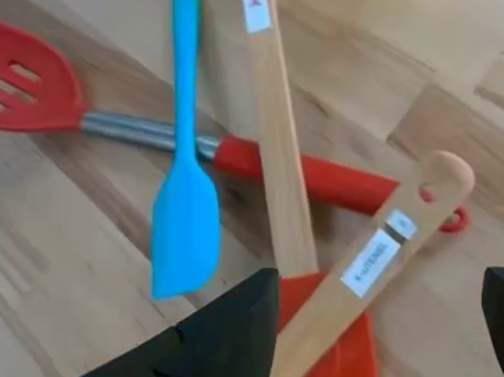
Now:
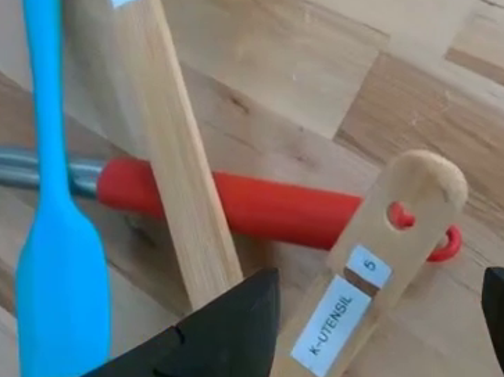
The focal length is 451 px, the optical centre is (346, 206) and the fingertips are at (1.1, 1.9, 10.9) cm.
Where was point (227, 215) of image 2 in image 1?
[306, 185]
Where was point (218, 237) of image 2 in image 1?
[300, 199]
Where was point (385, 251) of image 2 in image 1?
[414, 215]
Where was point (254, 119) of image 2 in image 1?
[331, 121]
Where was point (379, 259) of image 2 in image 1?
[409, 220]
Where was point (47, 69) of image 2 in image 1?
[186, 68]
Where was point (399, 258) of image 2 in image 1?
[423, 221]
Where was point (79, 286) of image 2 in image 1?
[201, 221]
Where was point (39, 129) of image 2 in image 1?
[177, 110]
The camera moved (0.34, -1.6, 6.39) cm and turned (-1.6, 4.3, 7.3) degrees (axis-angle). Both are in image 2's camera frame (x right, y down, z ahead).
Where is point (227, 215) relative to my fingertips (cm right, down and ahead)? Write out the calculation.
Same point in image 1: (306, 185)
Lens distortion: small
Without the rotation = (306, 185) rotated by (1.6, -4.3, -7.3) degrees = (268, 180)
Parallax in x = 268 − 227 = 41 px
Pixels from centre = 268 − 346 = -78 px
Depth = (focal length × move right − pixels from centre × move ahead) ÷ parallax = (451 × 0.34 − (-78) × 6.39) ÷ 41 = (153.34 − (-498.42)) ÷ 41 = 651.76 ÷ 41 = 15.9 cm
Right of the camera = (x − centre x) × depth ÷ focal length = (227 − 346) × 15.9 ÷ 451 = -4.2 cm
Down from the camera = (y − centre y) × depth ÷ focal length = (215 − 206) × 15.9 ÷ 451 = 0.3 cm
From the fingertips = (right, down, depth) − fingertips = (-4.2, 0.3, 15.9) − (1.1, 1.9, 10.9) = (-5.3, -1.6, 5.0) cm
Between the fingers? no
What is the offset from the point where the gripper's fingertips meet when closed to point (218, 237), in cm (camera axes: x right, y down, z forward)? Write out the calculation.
Same point in image 1: (300, 199)
Lens distortion: small
Without the rotation = (300, 199) rotated by (1.6, -4.3, -7.3) degrees = (264, 194)
Parallax in x = 264 − 218 = 46 px
Pixels from centre = 264 − 346 = -82 px
Depth = (focal length × move right − pixels from centre × move ahead) ÷ parallax = (451 × 0.34 − (-82) × 6.39) ÷ 46 = (153.34 − (-523.98)) ÷ 46 = 677.32 ÷ 46 = 14.7 cm
Right of the camera = (x − centre x) × depth ÷ focal length = (218 − 346) × 14.7 ÷ 451 = -4.2 cm
Down from the camera = (y − centre y) × depth ÷ focal length = (237 − 206) × 14.7 ÷ 451 = 1.0 cm
From the fingertips = (right, down, depth) − fingertips = (-4.2, 1.0, 14.7) − (1.1, 1.9, 10.9) = (-5.3, -0.9, 3.8) cm
Between the fingers? no
